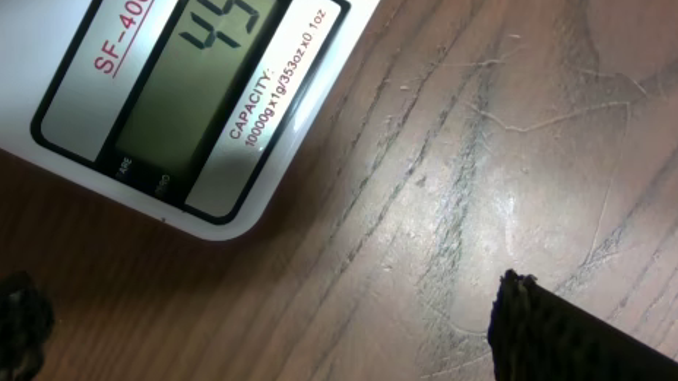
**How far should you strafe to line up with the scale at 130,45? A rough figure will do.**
0.03 meters to the left

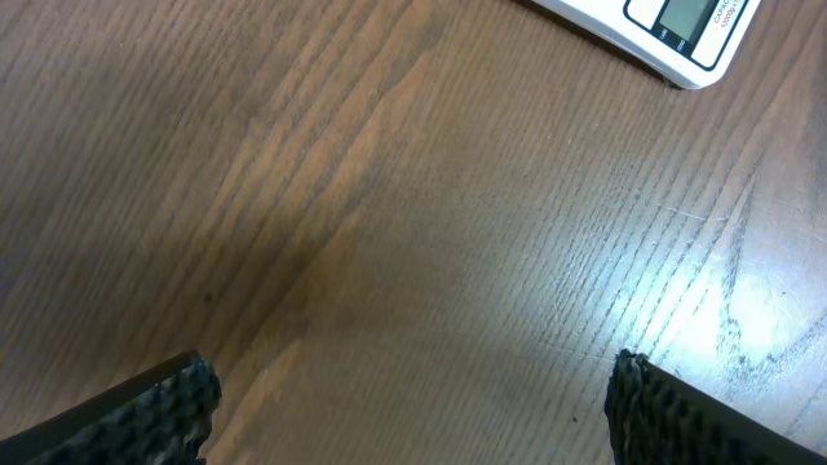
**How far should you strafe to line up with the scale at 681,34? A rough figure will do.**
0.13 meters to the right

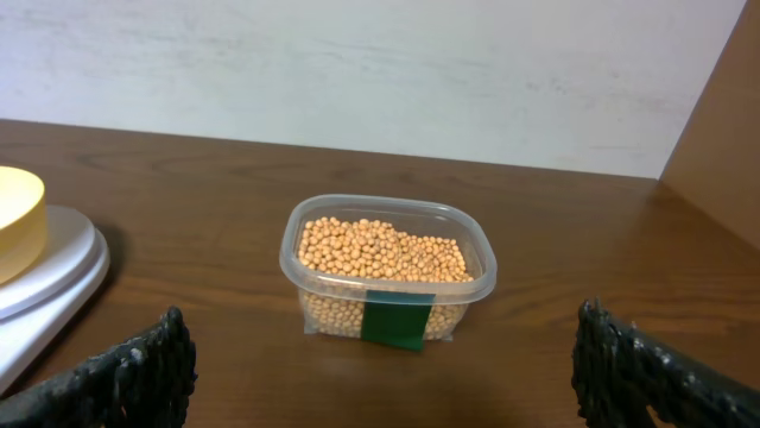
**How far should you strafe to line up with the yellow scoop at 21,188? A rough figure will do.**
0.26 meters to the left

